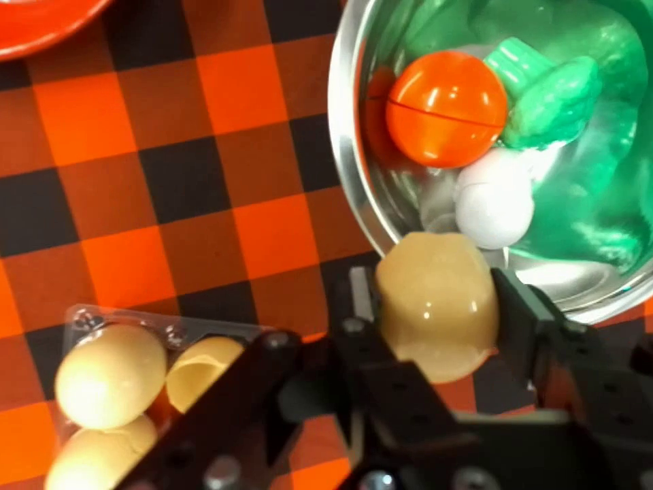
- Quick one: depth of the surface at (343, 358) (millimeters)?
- 115 mm.
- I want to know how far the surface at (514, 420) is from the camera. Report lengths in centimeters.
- 9.7 cm.
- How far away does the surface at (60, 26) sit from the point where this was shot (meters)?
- 0.203 m.
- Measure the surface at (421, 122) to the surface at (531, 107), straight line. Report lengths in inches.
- 2.2 in.
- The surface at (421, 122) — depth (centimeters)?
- 24.2 cm.
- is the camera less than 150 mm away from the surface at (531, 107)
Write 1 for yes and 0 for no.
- 0
